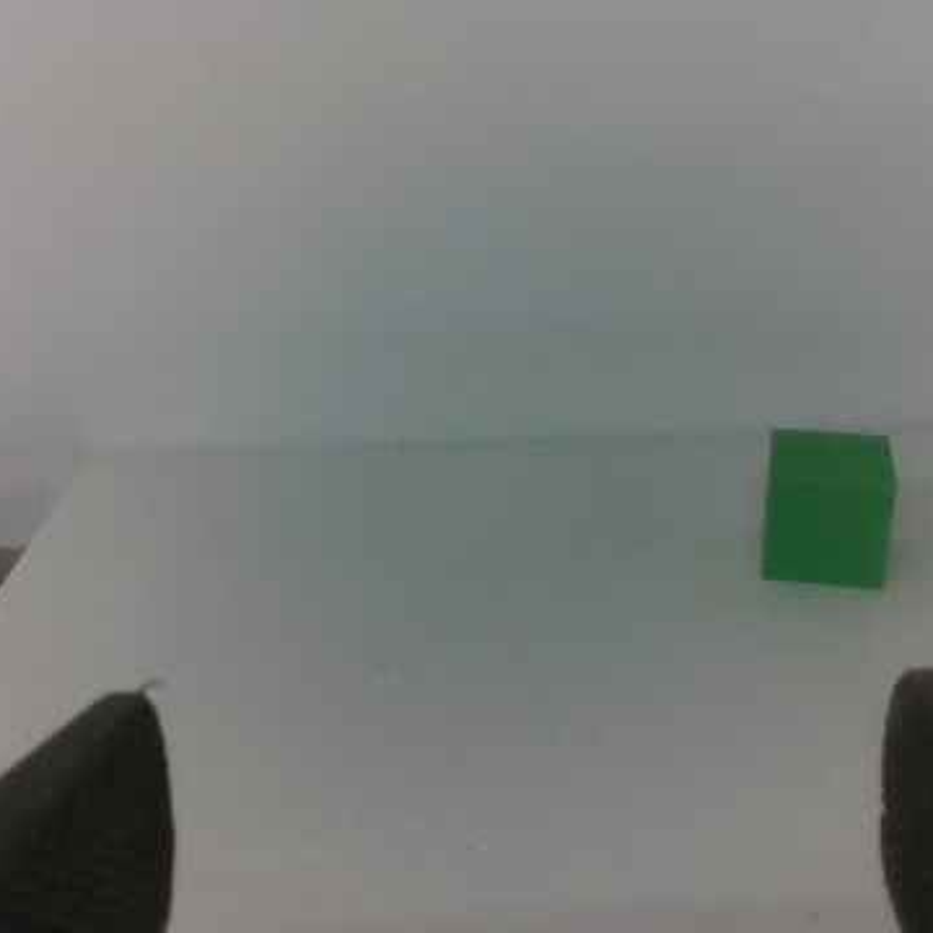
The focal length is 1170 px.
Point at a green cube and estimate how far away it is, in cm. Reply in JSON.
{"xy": [830, 504], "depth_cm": 49.8}
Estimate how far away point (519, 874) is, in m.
0.36
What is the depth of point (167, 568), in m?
0.54
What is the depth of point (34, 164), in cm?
58.6
